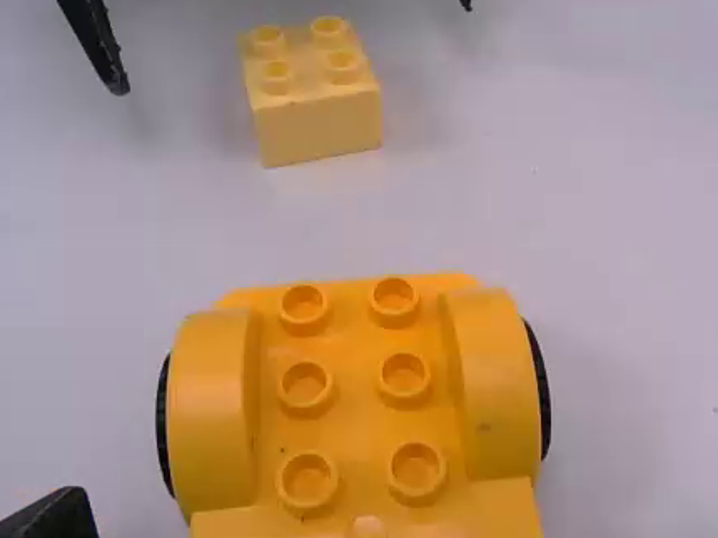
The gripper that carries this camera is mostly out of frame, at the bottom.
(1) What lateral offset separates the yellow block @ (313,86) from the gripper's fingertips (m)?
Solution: left: 0.027 m
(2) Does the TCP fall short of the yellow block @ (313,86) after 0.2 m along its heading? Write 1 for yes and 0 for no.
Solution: 0
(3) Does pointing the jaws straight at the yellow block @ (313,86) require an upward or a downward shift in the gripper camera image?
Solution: up
